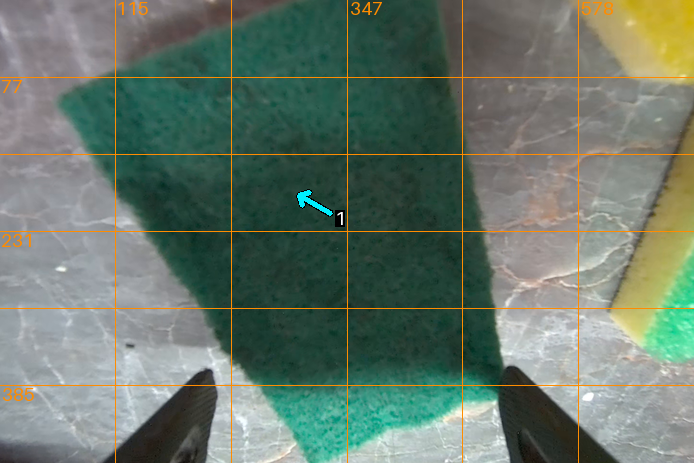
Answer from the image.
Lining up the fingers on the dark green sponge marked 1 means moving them 0.012 m left and 0.057 m up.
